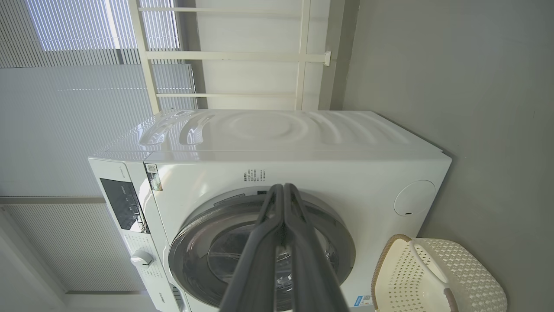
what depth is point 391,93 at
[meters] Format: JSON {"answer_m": 0.703}
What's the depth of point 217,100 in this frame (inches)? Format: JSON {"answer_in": 40.7}
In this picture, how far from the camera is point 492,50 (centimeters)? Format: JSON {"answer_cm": 37.9}
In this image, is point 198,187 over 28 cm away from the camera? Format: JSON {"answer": true}
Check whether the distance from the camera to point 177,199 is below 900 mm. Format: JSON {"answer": true}
